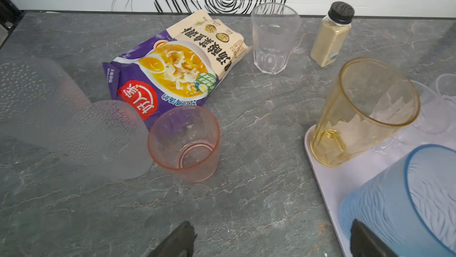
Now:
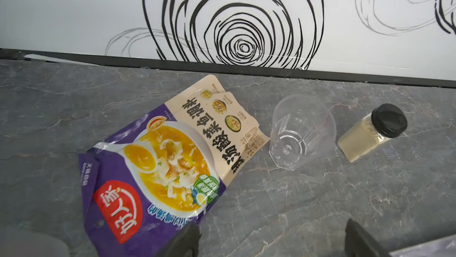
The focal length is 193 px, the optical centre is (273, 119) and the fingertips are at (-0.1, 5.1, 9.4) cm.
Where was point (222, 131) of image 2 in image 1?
[215, 42]
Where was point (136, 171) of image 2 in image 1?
[149, 73]
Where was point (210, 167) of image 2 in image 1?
[208, 67]
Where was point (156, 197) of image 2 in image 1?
[167, 89]
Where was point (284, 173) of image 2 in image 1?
[268, 76]
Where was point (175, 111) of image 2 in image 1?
[175, 36]
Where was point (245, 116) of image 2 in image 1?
[231, 32]
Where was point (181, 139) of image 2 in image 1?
[182, 50]
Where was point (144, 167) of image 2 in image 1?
[155, 70]
